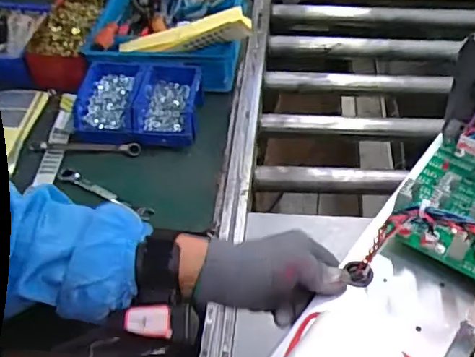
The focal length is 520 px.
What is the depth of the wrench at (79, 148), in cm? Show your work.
Edge pixels: (29, 148), (141, 150)
True size across the view ≈ 19.6 cm
Size in the image = √((141 − 29)² + (150 − 148)²) = 112 px
Depth = focal length × true size / size in the image = 520 × 19.6 / 112 = 91.0 cm
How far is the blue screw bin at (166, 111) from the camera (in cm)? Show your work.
Edge pixels: (167, 64), (167, 148)
True size across the view ≈ 14.9 cm
Size in the image = 148 − 64 = 84 px
Depth = focal length × true size / size in the image = 520 × 14.9 / 84 = 92.2 cm
